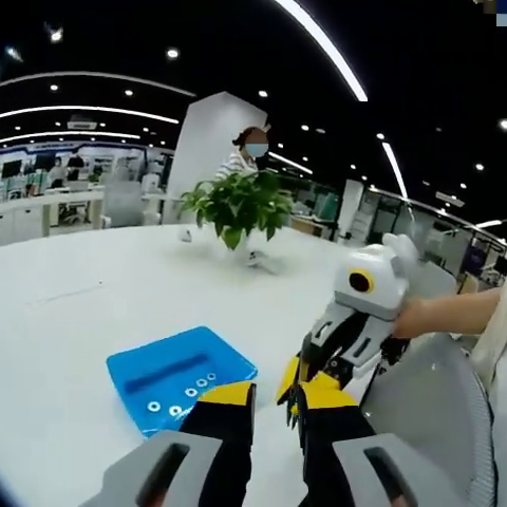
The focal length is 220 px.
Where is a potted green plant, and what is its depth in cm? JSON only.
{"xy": [241, 205], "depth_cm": 65.2}
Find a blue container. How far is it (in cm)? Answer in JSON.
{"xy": [158, 377], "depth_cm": 25.8}
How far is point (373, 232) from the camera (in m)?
5.402
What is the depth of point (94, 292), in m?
0.383
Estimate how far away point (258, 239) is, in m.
1.222
